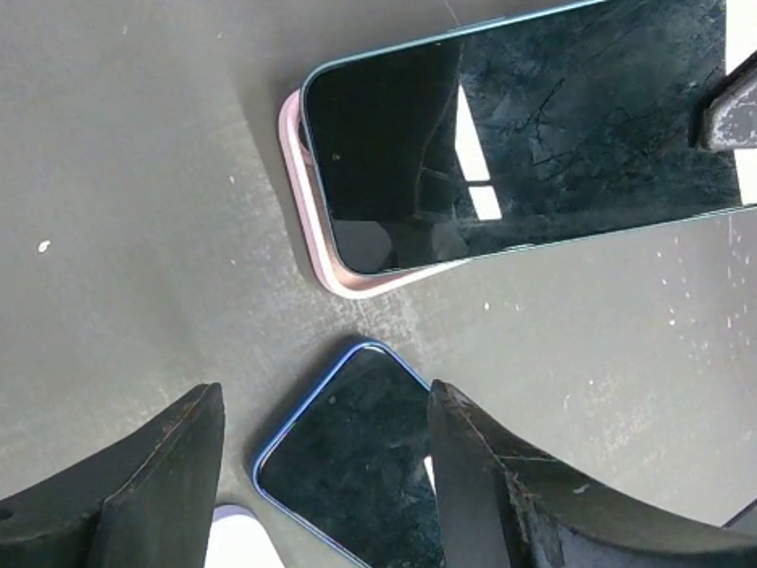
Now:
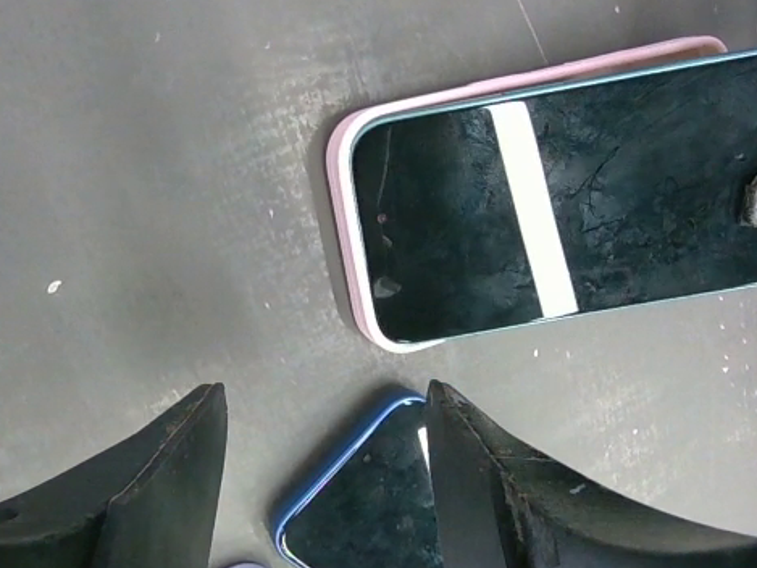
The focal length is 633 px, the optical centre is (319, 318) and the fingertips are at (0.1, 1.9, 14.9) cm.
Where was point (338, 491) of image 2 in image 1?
[308, 431]
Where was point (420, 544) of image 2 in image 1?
[390, 485]
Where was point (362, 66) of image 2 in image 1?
[302, 50]
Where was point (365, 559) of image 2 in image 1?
[338, 498]
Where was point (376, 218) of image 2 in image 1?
[331, 157]
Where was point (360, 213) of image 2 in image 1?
[317, 155]
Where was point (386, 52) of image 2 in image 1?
[322, 36]
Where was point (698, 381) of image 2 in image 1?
[648, 334]
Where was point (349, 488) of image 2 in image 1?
[318, 428]
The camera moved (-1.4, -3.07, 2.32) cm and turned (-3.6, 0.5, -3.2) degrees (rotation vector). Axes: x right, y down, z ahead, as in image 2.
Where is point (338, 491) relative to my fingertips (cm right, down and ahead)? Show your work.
Same point in image 1: (308, 431)
Lens distortion: small
Without the rotation = (308, 431) rotated by (3.6, -0.5, 3.2) degrees = (297, 389)
Parallax in y = 389 - 491 = -102 px
Pixels from centre = 389 - 318 = 71 px
Depth = (focal length * move down - pixels from centre * move ahead) / parallax = (633 * (-3.07) - 71 * 2.32) / (-102) = (-1943.31 - 164.72) / (-102) = -2108.03 / (-102) = 20.7 cm
Right of the camera = (x - centre x) * depth / focal length = (338 - 319) * 20.7 / 633 = 0.6 cm
Down from the camera = (y - centre y) * depth / focal length = (491 - 318) * 20.7 / 633 = 5.7 cm
Offset = (right, down, depth) - fingertips = (0.6, 5.7, 20.7) - (0.1, 1.9, 14.9) = (0.5, 3.8, 5.8) cm
Between the fingers? no
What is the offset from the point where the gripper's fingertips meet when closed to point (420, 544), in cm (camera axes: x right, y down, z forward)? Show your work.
Same point in image 1: (390, 485)
Lens distortion: small
Without the rotation = (390, 485) rotated by (3.6, -0.5, 3.2) degrees = (375, 446)
Parallax in y = 446 - 544 = -98 px
Pixels from centre = 446 - 318 = 128 px
Depth = (focal length * move down - pixels from centre * move ahead) / parallax = (633 * (-3.07) - 128 * 2.32) / (-98) = (-1943.31 - 296.96) / (-98) = -2240.27 / (-98) = 22.9 cm
Right of the camera = (x - centre x) * depth / focal length = (420 - 319) * 22.9 / 633 = 3.7 cm
Down from the camera = (y - centre y) * depth / focal length = (544 - 318) * 22.9 / 633 = 8.2 cm
Offset = (right, down, depth) - fingertips = (3.7, 8.2, 22.9) - (0.1, 1.9, 14.9) = (3.6, 6.3, 8.0) cm
Between the fingers? no
